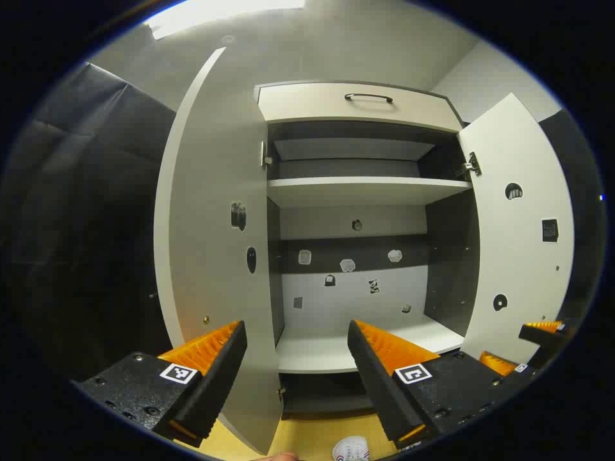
- which one closer to camera, the tall white shoe cabinet located at (366, 105) or the surface at (373, 339)?
= surface at (373, 339)
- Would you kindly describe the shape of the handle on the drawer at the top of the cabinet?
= The handle is a long, thin, slightly curved bar.
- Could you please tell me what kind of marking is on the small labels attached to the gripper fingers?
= The labels have a black-and-white, square marker pattern on them.
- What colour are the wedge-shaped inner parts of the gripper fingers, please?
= They are orange.
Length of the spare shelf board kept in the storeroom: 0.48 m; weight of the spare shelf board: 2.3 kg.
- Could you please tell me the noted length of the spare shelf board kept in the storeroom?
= It is 0.48 m.
